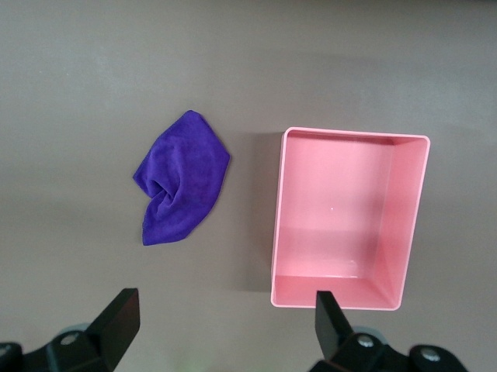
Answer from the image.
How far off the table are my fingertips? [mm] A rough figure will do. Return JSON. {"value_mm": 434}
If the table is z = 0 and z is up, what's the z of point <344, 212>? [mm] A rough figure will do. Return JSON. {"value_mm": 0}
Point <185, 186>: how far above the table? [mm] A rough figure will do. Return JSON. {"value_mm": 26}
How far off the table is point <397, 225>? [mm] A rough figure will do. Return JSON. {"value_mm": 52}
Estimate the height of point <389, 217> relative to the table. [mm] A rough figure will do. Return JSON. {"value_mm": 21}
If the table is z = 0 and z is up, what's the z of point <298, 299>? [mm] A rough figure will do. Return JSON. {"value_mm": 78}
